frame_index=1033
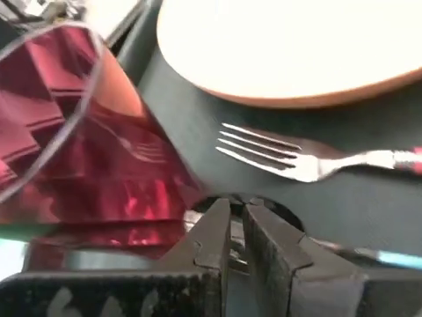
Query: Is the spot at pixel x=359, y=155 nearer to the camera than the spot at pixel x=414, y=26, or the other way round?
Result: spot at pixel x=359, y=155
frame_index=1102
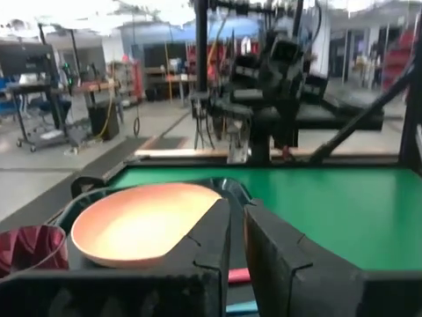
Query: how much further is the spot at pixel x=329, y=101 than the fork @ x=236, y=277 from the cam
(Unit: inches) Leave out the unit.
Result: 26.7
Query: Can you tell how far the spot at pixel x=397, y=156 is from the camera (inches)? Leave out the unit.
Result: 29.4
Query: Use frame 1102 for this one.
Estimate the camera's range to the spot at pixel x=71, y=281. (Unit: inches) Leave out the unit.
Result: 1.3
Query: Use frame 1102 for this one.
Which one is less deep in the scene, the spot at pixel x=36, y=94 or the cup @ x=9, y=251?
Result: cup @ x=9, y=251
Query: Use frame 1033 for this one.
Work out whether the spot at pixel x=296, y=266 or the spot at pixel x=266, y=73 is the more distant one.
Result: spot at pixel x=266, y=73
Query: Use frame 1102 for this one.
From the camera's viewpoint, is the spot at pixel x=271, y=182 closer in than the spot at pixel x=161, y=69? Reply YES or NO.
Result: YES.
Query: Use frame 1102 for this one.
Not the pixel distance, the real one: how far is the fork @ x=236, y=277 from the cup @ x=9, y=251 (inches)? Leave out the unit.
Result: 10.3
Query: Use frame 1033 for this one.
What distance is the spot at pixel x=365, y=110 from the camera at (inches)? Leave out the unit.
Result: 7.5
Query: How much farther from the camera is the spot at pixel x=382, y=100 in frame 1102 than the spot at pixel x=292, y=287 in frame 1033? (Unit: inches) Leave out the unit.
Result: 26.5
